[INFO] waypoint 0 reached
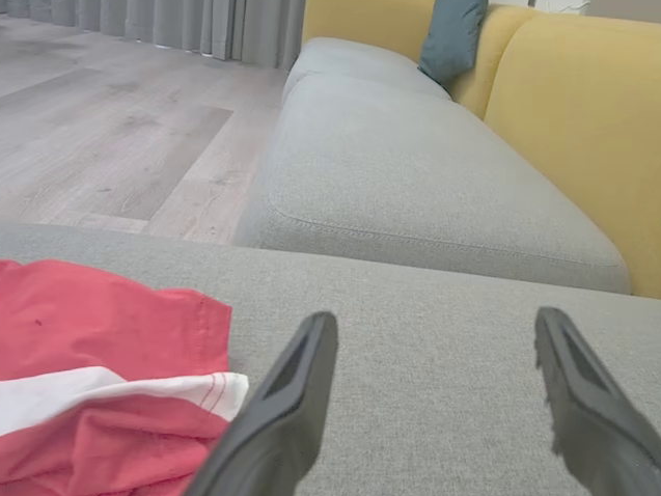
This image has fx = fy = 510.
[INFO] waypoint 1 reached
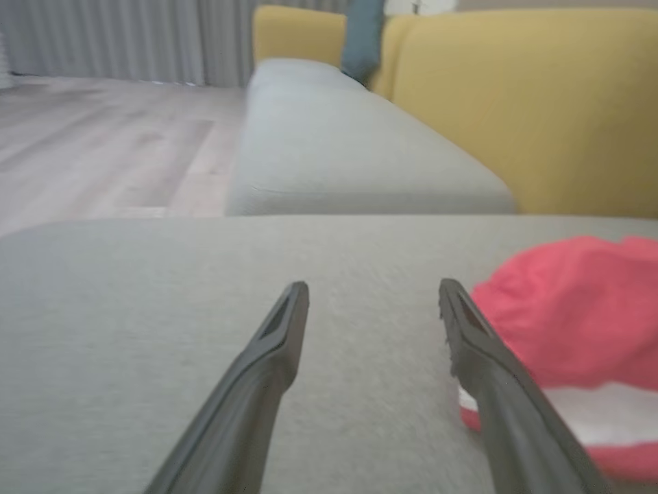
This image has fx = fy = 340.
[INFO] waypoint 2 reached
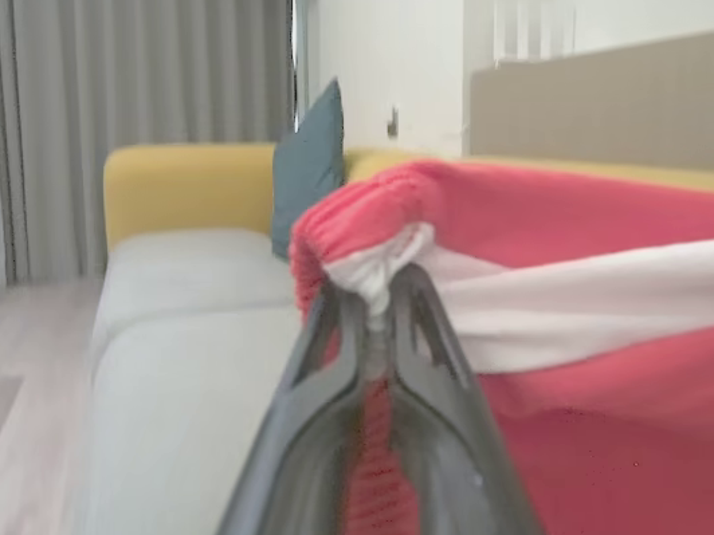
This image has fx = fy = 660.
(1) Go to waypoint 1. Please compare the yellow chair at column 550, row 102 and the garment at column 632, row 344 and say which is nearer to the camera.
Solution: the garment
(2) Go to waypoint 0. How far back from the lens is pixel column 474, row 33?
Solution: 172.3 cm
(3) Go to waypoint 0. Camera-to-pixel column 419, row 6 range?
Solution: 260.3 cm
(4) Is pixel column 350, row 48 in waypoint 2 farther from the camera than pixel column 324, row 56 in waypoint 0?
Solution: yes
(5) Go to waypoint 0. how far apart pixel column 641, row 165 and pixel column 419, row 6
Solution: 213.9 cm
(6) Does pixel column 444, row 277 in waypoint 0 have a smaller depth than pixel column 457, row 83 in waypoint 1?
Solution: yes
